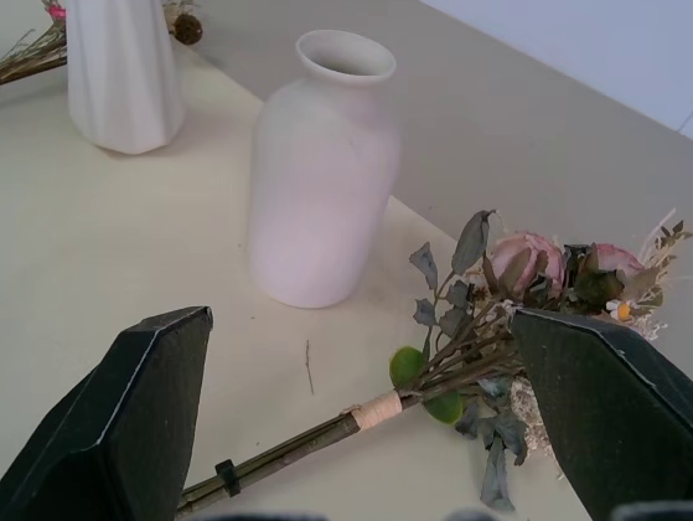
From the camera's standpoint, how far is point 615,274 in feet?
0.800

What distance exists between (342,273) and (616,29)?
53.4 cm

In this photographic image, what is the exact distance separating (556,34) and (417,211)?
1.344 feet

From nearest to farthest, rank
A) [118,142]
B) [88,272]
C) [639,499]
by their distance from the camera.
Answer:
[639,499] → [88,272] → [118,142]

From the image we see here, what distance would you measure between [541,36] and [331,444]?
628 mm

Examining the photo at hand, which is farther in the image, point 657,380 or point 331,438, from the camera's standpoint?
point 331,438

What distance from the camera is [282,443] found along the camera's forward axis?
0.239 meters

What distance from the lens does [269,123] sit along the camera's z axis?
0.238 metres

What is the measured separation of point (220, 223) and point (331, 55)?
147 millimetres

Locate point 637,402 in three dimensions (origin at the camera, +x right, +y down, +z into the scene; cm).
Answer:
(4.0, 1.9, 6.8)

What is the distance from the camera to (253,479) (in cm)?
21.1

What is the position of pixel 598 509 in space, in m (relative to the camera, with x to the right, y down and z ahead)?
(0.039, 0.038, 0.076)

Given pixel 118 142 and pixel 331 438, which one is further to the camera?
pixel 118 142

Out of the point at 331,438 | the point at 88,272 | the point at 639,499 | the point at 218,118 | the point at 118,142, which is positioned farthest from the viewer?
the point at 218,118

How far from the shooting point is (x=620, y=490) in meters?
0.071

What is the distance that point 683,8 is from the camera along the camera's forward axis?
555 millimetres

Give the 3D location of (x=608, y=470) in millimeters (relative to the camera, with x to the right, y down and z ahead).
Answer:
(39, 31, 74)

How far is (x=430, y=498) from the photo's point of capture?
0.790ft

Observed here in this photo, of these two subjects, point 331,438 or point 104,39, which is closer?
point 331,438

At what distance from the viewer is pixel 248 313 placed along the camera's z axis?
290 mm

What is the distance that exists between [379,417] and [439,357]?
46 mm

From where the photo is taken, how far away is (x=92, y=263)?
287 millimetres

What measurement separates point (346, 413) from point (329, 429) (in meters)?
0.012
